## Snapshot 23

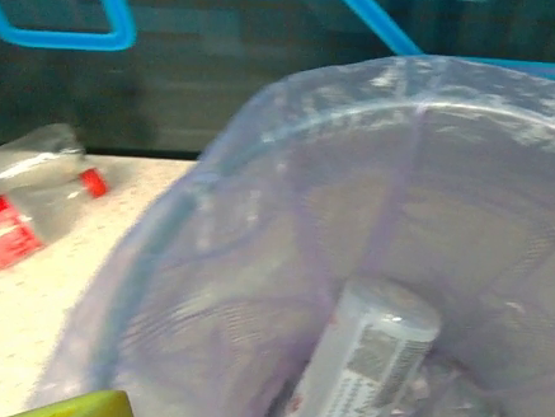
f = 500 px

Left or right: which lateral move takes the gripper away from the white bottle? left
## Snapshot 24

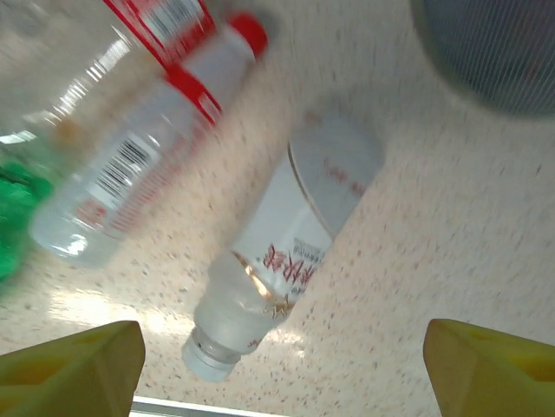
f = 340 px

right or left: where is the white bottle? left
